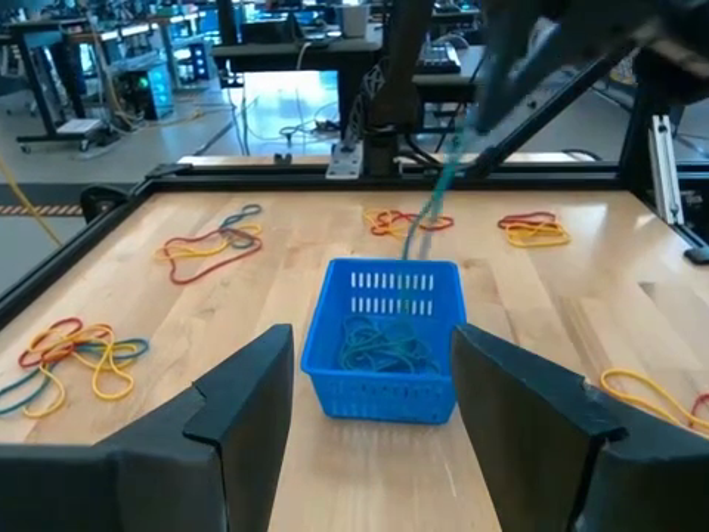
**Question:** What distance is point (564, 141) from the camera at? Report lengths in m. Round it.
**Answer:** ~3.4 m

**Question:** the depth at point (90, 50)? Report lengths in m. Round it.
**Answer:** ~4.2 m

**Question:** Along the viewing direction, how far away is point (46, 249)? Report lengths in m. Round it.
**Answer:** ~2.5 m

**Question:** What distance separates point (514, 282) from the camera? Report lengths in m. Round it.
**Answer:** ~0.5 m

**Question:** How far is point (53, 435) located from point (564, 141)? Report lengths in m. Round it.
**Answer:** ~3.6 m

